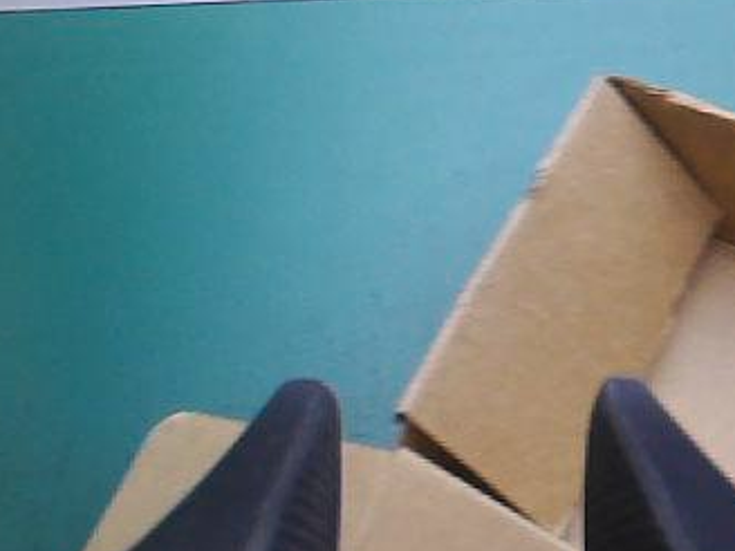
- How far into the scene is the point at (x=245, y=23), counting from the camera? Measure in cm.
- 68.3 cm.
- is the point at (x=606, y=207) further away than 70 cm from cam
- No.
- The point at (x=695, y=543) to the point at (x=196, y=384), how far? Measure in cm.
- 49.8 cm.
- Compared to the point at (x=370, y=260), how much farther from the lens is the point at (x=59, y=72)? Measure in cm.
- 9.4 cm.
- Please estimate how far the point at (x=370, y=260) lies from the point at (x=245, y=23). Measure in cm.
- 19.2 cm.
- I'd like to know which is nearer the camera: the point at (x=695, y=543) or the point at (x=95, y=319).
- The point at (x=695, y=543).
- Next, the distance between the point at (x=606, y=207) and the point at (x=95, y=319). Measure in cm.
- 27.7 cm.
